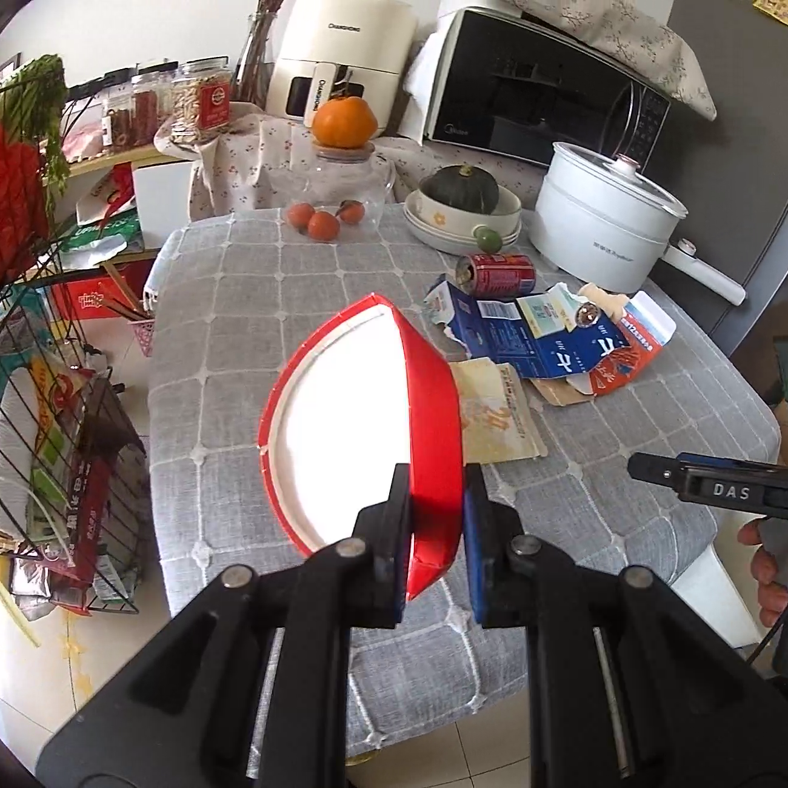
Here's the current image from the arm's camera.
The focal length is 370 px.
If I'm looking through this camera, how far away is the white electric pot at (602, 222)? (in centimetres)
43.6 cm
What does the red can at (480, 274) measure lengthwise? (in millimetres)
96 mm
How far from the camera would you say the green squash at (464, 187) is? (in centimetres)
44.1 cm
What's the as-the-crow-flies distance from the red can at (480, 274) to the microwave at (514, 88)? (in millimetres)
363 mm
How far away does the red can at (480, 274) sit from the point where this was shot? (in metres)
0.394 m
